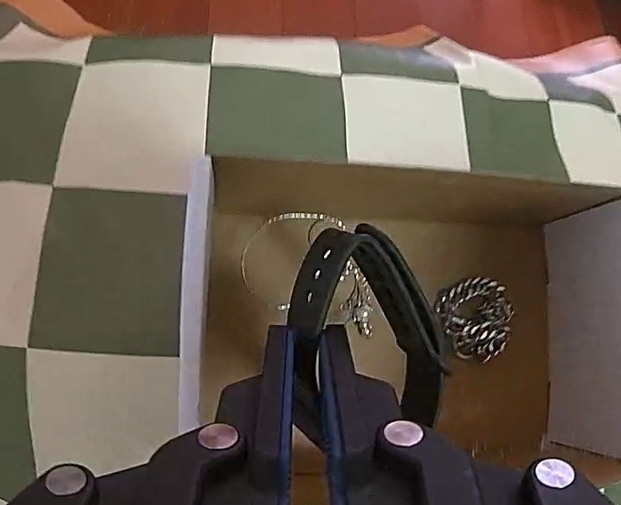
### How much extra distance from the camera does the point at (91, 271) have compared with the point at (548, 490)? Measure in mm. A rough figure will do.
138 mm

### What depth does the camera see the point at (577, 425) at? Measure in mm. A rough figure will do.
202 mm

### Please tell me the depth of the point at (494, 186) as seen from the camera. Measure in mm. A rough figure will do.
181 mm

